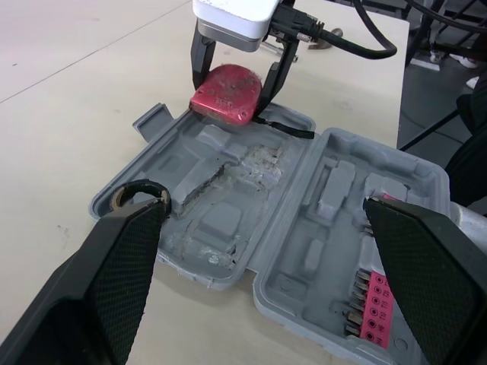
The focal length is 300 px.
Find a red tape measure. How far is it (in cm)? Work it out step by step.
Pixel: (226, 94)
Endpoints: (202, 83), (257, 103)
Size in pixels = sqrt((257 - 202)^2 + (103 - 83)^2) = 59 px
Real size: about 5.5 cm
Distance from the camera = focal length * real size / size in pixels = 300 * 5.5 / 59 = 28.0 cm
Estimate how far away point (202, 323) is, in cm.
18.5
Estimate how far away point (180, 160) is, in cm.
26.3
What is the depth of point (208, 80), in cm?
28.4
